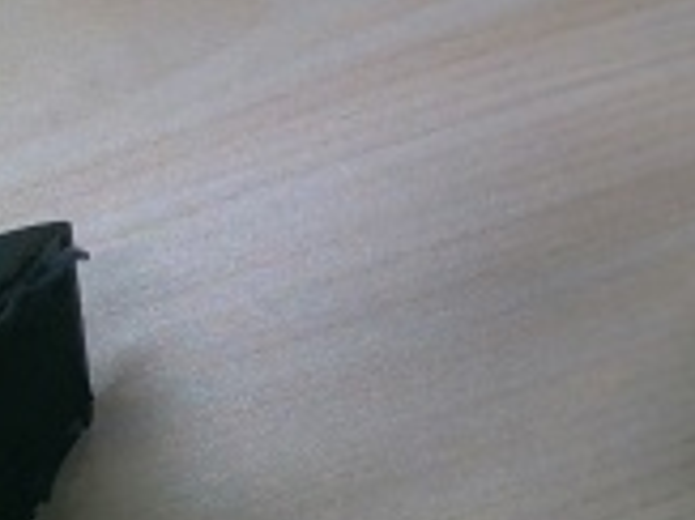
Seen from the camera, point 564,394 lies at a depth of 10.3 centimetres.
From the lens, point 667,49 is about 12.5 centimetres away.
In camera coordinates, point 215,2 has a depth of 13.0 centimetres.
